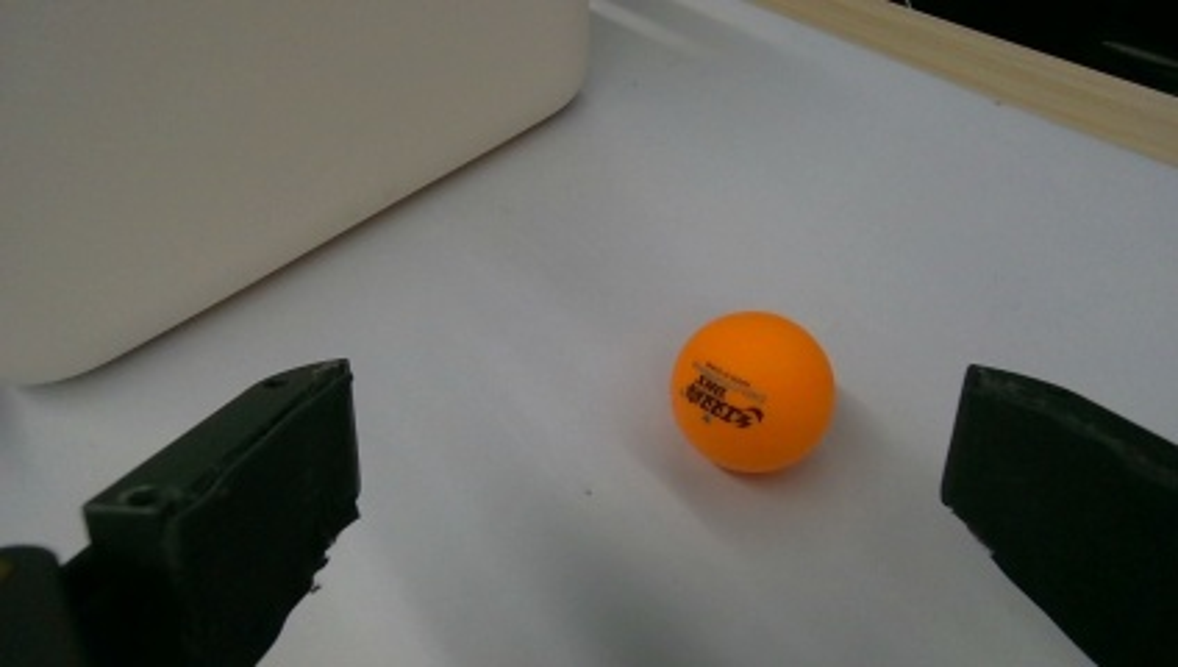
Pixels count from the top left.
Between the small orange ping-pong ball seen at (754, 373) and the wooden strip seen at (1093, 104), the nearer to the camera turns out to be the small orange ping-pong ball.
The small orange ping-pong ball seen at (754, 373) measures 38mm across.
